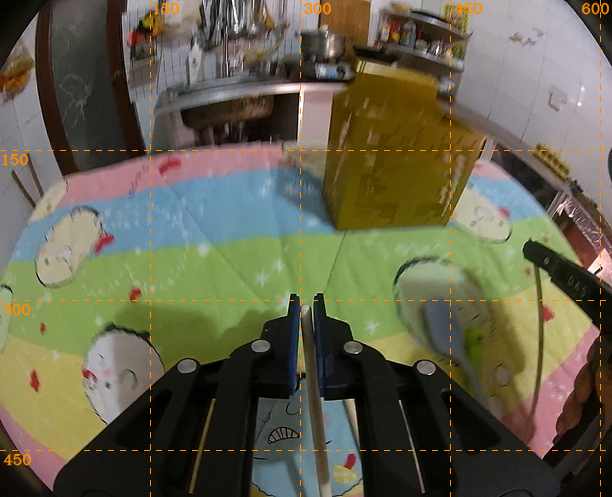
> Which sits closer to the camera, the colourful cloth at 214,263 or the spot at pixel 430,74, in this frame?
the colourful cloth at 214,263
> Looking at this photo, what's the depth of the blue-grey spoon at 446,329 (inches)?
approx. 6.4 inches
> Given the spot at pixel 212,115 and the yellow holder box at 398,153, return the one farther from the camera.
the spot at pixel 212,115
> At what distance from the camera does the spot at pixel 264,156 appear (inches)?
approx. 12.6 inches
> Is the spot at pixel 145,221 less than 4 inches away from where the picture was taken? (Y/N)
N
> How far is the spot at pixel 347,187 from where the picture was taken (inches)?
approx. 8.1 inches
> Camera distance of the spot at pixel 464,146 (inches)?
approx. 7.2 inches
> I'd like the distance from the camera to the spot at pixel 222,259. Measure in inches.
approx. 8.1 inches
